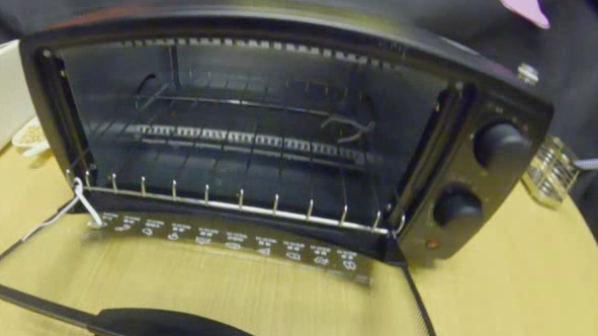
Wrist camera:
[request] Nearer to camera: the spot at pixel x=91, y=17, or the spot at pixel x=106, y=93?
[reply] spot at pixel x=91, y=17
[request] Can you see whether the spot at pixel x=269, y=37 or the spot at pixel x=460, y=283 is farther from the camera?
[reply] spot at pixel x=460, y=283
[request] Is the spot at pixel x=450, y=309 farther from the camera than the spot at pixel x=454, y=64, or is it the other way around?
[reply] spot at pixel x=450, y=309
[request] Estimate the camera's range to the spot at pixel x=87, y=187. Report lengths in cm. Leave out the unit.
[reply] 22.8
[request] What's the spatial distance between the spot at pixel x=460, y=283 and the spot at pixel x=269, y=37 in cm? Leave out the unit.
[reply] 26.2
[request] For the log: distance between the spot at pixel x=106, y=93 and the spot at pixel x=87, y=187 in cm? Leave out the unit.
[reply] 9.4
